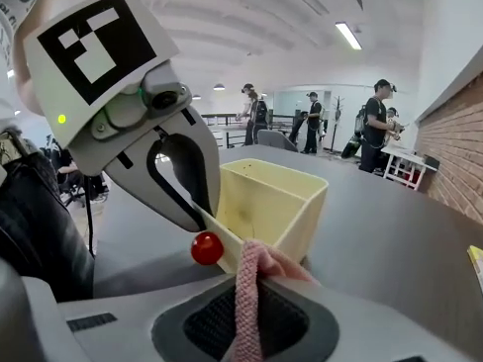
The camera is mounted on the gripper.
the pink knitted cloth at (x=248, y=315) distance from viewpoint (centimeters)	7.6
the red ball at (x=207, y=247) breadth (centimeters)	2.9
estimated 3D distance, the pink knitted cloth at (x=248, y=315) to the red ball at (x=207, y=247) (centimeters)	6.3
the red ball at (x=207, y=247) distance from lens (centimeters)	11.9
